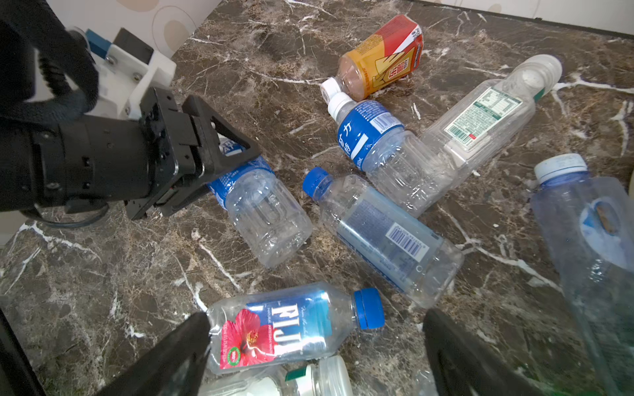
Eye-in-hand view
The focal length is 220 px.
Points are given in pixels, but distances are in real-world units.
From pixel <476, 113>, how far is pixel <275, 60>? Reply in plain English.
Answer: They're about 31.5 cm apart.
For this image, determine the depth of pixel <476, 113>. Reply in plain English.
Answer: I'd say 21.1 cm.
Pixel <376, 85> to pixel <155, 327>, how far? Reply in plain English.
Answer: Estimated: 38.9 cm.
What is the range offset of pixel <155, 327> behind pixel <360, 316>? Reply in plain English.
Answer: It's 7.5 cm farther away.
